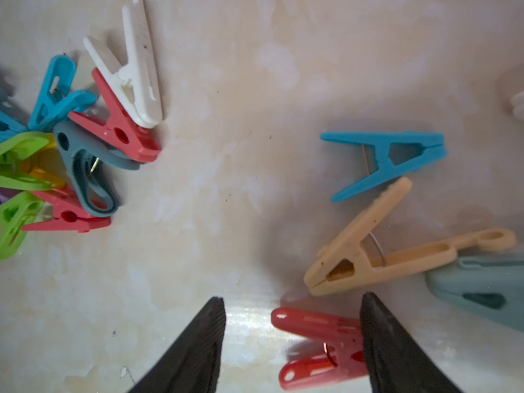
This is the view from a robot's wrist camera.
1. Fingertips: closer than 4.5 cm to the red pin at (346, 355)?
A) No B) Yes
B) Yes
